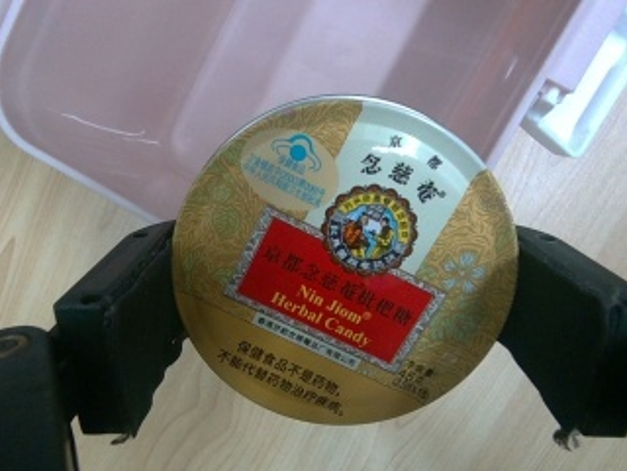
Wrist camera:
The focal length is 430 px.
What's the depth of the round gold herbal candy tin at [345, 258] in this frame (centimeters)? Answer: It's 8.3 cm away.
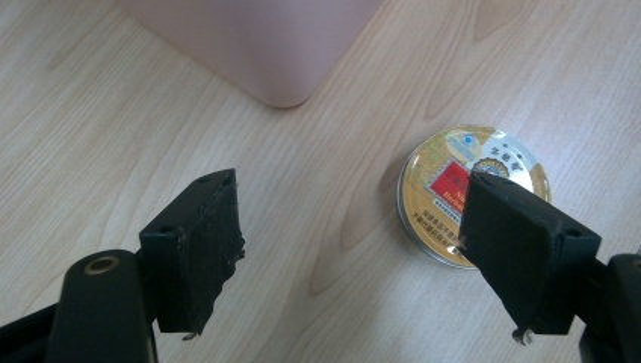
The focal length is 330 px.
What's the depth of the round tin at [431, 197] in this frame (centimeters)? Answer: It's 15.6 cm away.
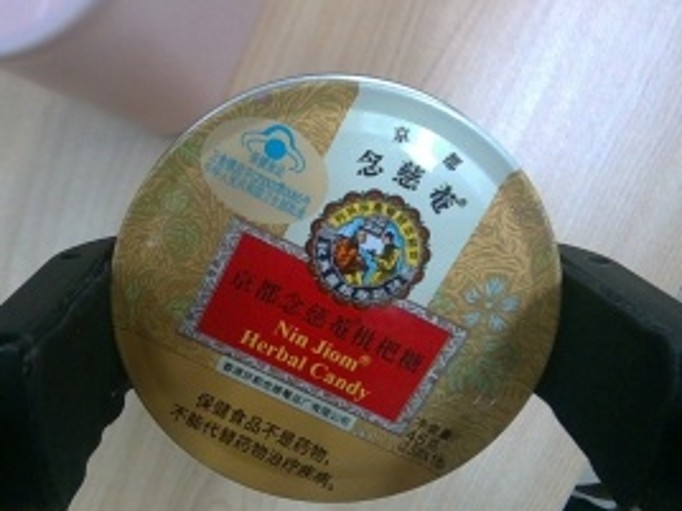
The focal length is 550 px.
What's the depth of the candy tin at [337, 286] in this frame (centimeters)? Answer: It's 8.3 cm away.
